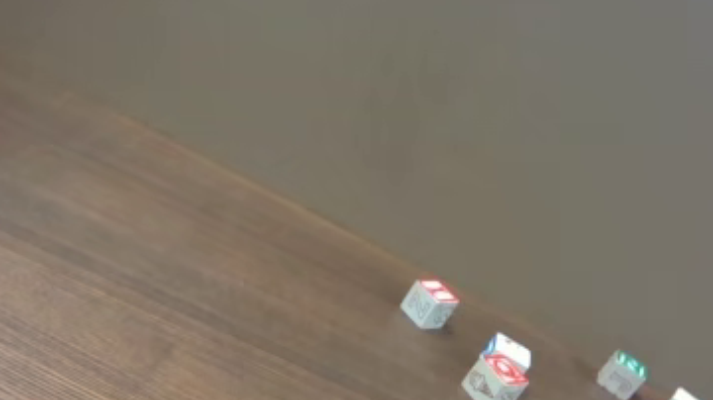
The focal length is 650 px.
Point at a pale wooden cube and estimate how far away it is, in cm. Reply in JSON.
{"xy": [428, 305], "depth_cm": 52.9}
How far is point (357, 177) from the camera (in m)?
0.616
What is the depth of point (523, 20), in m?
0.535
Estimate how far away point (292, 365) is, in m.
0.419
